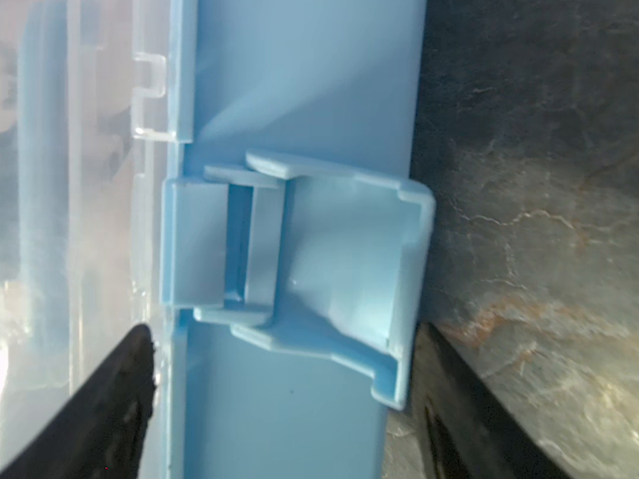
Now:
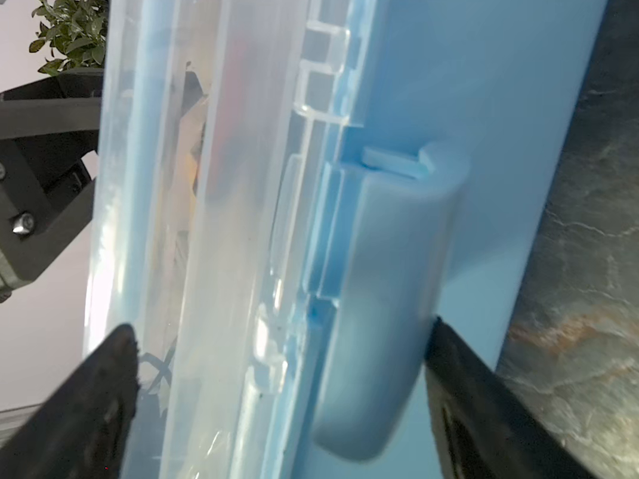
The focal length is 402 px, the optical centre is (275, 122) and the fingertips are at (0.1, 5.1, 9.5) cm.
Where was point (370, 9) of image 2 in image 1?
[179, 35]
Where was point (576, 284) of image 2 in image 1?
[484, 275]
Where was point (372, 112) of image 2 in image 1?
[202, 127]
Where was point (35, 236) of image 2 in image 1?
out of view
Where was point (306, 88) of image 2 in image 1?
[141, 113]
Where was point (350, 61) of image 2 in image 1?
[169, 83]
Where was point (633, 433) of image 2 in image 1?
[543, 416]
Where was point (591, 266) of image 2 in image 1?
[493, 256]
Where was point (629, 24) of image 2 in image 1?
[495, 24]
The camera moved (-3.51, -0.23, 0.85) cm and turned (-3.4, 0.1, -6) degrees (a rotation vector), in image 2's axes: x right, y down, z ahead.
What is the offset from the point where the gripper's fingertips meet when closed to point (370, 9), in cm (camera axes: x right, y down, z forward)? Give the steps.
In image 1: (179, 35)
Lens distortion: small
With the camera's turn undone = (179, 35) rotated by (3.4, -0.1, 6) degrees = (188, 0)
Shift in x = 188 - 370 = -182 px
Pixels from centre = 188 - 275 = -87 px
Depth = (focal length × move right - pixels from centre × move ahead) / shift = (402 × (-3.51) - (-87) × 0.85) / (-182) = (-1411.02 - (-73.95)) / (-182) = -1337.07 / (-182) = 7.3 cm
Right of the camera ≈ 1.7 cm
Down from the camera ≈ -1.9 cm
Offset = (right, down, depth) - fingertips = (1.7, -1.9, 7.3) - (0.1, 5.1, 9.5) = (1.6, -7.0, -2.2) cm
Between the fingers? no
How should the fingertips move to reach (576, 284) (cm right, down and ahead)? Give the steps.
In image 1: (484, 275)
Lens distortion: small
With the camera's turn undone = (484, 275) rotated by (3.4, -0.1, 6) degrees = (463, 268)
Shift in x = 463 - 576 = -113 px
Pixels from centre = 463 - 275 = 188 px
Depth = (focal length × move right - pixels from centre × move ahead) / shift = (402 × (-3.51) - 188 × 0.85) / (-113) = (-1411.02 - 159.8) / (-113) = -1570.82 / (-113) = 13.9 cm
Right of the camera ≈ 10.4 cm
Down from the camera ≈ 5.2 cm
Offset = (right, down, depth) - fingertips = (10.4, 5.2, 13.9) - (0.1, 5.1, 9.5) = (10.3, 0.1, 4.4) cm
Between the fingers? no
